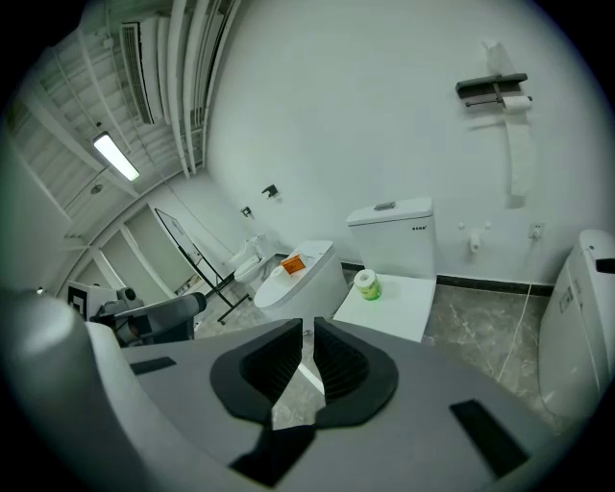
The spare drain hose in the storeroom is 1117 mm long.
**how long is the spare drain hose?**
1117 mm

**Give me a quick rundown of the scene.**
A wrist or gripper camera looks into a white-walled room with several toilets lined up along the wall. A small green and white container and an orange item rest on two of them, and a paper roll hangs from a wall holder. Black gripper jaws are in the foreground, with exposed pipes and a lit lamp overhead.

**What's the distance from my viewpoint to the green roll seen at <365, 285>? Use m.**
0.53 metres, roughly.

**Let me know how far beyond pixel <363, 242> pixel <206, 283> sits along the viewing direction. Use m.**
Roughly 2.18 metres.

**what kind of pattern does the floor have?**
grey marble-like veining

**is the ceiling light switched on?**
Yes, the ceiling light is on.

**Give the depth of pixel <418, 136> relative to the camera. Use m.**
Maybe 0.47 metres.

**Which lies at a shorter distance from the camera: pixel <281, 210> or the orange box seen at <293, 262>?**
Pretty sure it's the orange box seen at <293, 262>.

